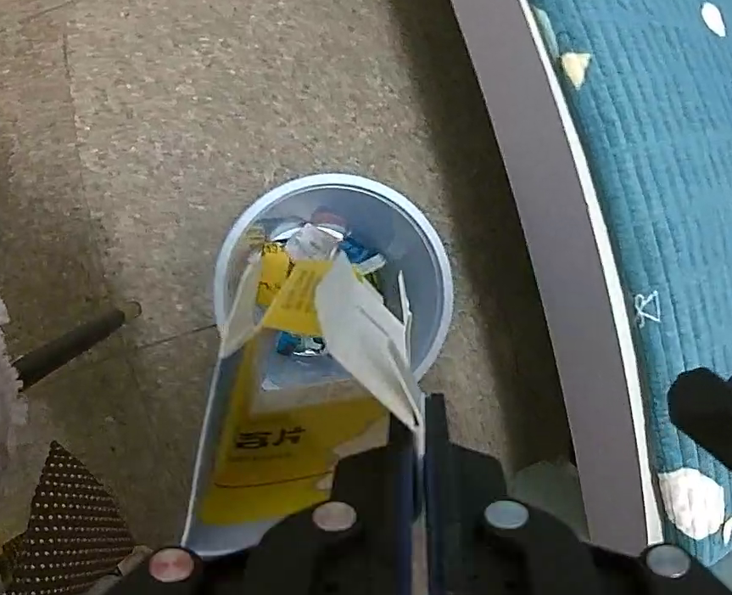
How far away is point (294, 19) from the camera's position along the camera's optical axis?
758 millimetres

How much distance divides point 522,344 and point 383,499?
2.653ft

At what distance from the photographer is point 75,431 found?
2.313 ft

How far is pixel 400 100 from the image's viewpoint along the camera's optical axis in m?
0.798

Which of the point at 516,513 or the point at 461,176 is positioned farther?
the point at 461,176

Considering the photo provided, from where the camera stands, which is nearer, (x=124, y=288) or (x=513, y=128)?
(x=513, y=128)

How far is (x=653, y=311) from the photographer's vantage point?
1.353 ft

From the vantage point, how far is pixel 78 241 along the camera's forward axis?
70.1 centimetres

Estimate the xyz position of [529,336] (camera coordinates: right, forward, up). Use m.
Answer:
(0.277, 0.854, -0.067)

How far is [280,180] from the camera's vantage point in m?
0.765

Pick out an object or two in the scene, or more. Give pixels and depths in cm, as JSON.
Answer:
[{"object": "black rod", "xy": [76, 346], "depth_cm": 51.0}, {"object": "pale blue waste bin", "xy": [424, 240], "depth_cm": 54.6}, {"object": "teal quilt", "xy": [704, 53], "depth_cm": 42.2}]

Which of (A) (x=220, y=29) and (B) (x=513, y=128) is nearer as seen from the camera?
(B) (x=513, y=128)

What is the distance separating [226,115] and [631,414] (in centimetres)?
67.9

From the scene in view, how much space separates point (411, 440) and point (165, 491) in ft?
2.517

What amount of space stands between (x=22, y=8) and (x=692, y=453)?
114.9 centimetres

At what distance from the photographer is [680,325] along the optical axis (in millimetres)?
409

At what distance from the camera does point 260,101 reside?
0.754 m

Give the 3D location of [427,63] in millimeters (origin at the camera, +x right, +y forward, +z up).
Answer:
(97, 804, 390)
